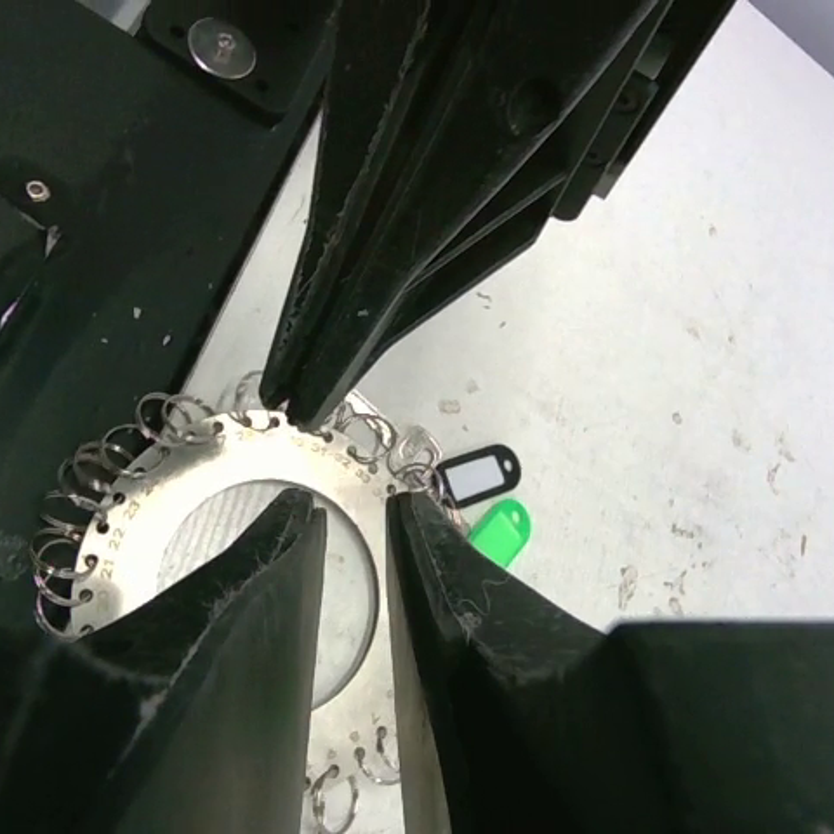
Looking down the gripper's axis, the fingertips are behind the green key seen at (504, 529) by 9 centimetres.
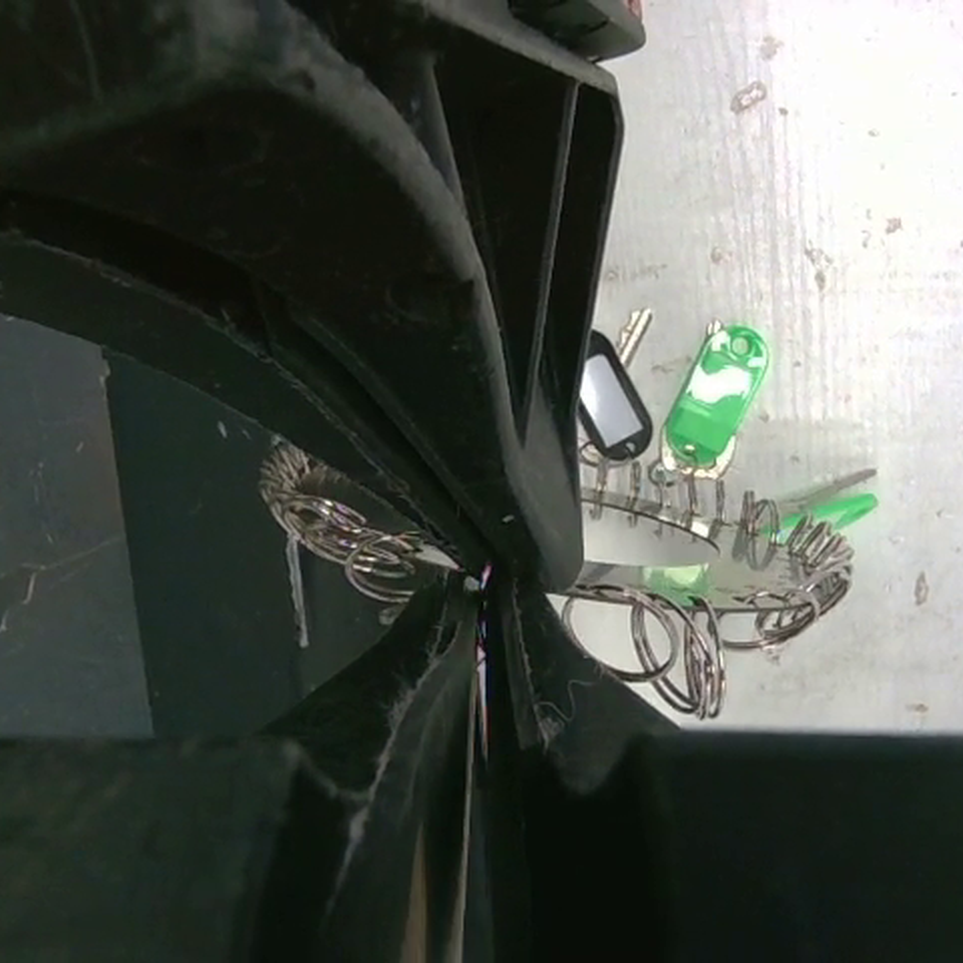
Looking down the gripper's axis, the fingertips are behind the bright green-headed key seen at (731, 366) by 14 centimetres.
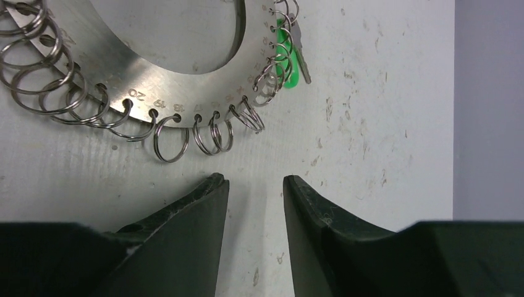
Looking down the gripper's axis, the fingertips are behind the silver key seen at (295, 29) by 12 centimetres.
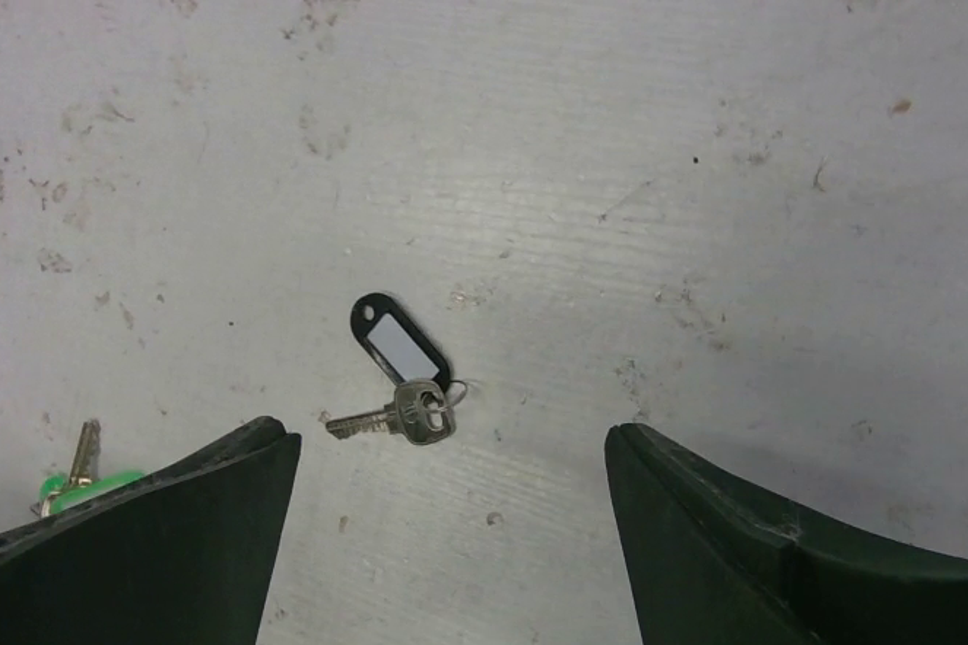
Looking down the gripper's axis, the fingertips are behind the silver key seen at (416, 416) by 5 centimetres.
